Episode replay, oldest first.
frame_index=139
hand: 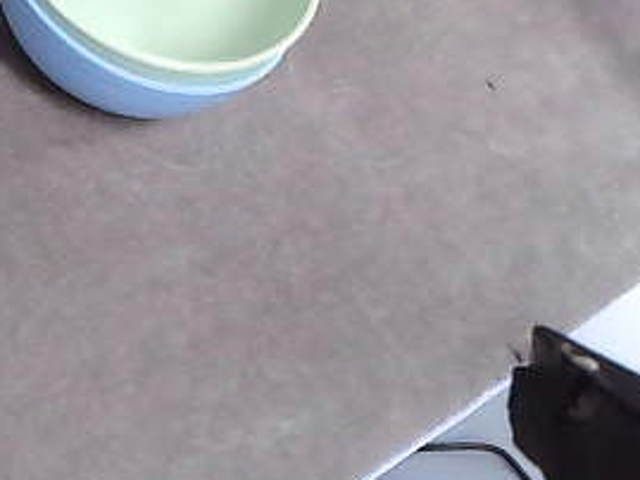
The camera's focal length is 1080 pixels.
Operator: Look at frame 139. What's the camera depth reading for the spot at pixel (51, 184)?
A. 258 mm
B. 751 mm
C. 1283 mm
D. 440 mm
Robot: D.
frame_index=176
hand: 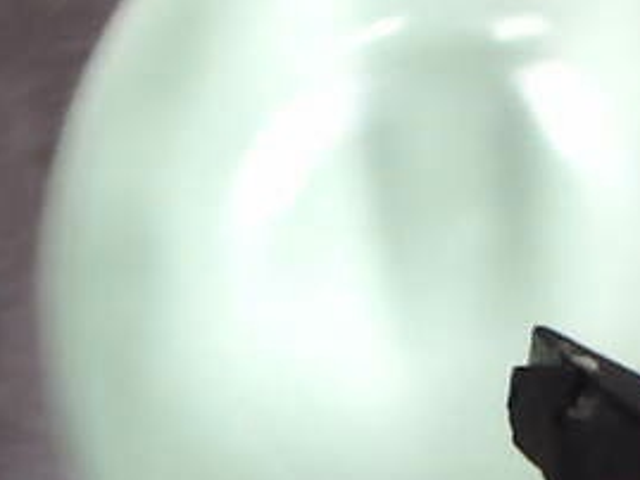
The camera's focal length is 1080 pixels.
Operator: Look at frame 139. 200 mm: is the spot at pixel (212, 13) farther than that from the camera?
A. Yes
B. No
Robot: A.
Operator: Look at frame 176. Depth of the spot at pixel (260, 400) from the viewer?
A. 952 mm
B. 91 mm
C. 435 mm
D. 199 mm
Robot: D.
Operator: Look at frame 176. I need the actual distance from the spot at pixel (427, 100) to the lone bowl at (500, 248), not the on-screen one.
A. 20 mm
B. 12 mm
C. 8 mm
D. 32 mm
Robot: D.
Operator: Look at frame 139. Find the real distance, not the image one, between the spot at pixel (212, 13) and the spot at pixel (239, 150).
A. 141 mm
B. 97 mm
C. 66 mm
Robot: C.
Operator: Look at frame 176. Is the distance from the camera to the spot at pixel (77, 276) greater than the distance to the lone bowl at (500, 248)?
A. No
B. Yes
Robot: A.
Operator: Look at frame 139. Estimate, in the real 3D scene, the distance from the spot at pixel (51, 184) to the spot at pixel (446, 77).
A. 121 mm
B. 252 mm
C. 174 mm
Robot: B.
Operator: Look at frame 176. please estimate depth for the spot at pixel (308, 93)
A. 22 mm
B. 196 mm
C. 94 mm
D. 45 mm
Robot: B.
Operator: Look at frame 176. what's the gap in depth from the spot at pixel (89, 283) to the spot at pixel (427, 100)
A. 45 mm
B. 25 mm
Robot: A.
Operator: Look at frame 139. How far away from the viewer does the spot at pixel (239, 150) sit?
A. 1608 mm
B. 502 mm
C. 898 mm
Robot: B.
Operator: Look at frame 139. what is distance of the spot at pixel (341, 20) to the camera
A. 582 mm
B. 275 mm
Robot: A.
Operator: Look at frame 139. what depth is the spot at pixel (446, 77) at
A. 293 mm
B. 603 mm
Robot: B.
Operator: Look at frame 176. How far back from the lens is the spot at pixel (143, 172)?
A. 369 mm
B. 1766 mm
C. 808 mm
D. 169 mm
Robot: D.
